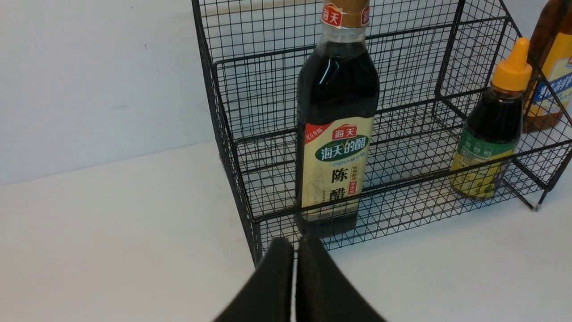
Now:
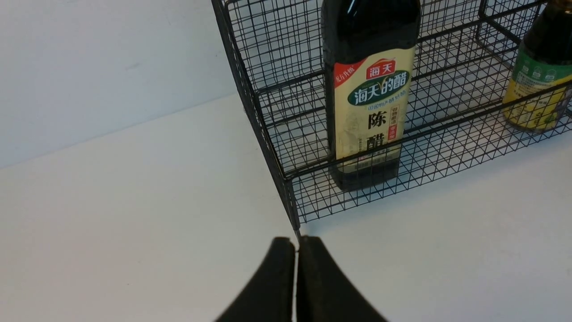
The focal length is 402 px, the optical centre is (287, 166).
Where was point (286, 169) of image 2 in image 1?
[254, 214]
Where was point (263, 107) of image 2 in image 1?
[239, 156]
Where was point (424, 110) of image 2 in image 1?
[382, 172]
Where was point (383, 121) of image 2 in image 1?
[345, 177]
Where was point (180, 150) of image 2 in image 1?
[154, 189]
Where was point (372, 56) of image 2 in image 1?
[338, 120]
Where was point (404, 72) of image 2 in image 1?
[364, 137]
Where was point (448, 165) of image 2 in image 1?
[400, 222]
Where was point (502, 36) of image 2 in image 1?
[453, 114]
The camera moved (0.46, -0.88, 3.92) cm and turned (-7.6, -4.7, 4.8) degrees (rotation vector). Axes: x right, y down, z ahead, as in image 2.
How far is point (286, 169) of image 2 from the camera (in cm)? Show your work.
Match in image 1: (254, 214)
Lens distortion: small
Corrected for the turn = (254, 214) rotated by (7.6, 4.7, -4.8) degrees = (289, 162)
Parallax in y = 162 - 169 = -7 px, too small to triangulate
Depth by eye ~ 48.0 cm
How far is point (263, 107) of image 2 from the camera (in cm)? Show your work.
Match in image 1: (239, 156)
Lens distortion: small
Corrected for the turn = (239, 156) rotated by (7.6, 4.7, -4.8) degrees = (269, 105)
Parallax in x = 269 - 263 = 6 px, too small to triangulate
Depth by eye ~ 55.4 cm
